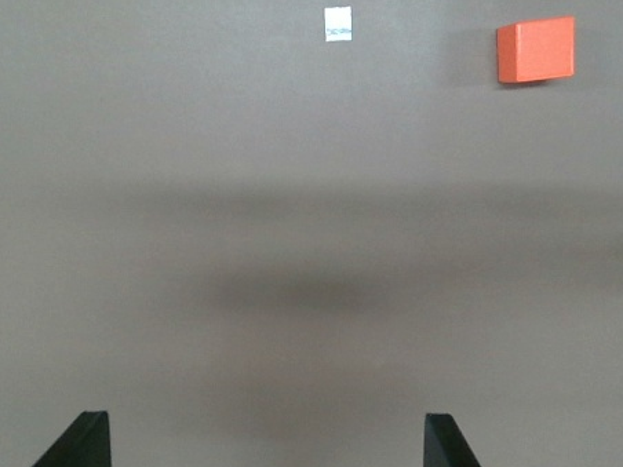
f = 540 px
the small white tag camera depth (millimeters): 482
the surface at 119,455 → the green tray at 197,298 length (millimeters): Green tray not found.
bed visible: NO.
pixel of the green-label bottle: Not in the image.
